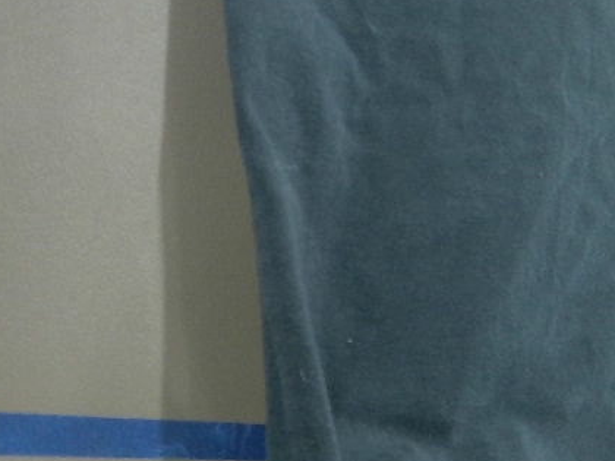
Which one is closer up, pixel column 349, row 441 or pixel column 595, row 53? pixel column 349, row 441
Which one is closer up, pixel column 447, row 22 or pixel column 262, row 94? pixel column 262, row 94
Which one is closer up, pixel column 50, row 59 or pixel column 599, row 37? pixel column 50, row 59
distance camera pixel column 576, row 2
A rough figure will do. 248 mm
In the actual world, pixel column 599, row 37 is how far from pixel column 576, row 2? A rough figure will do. 15 mm
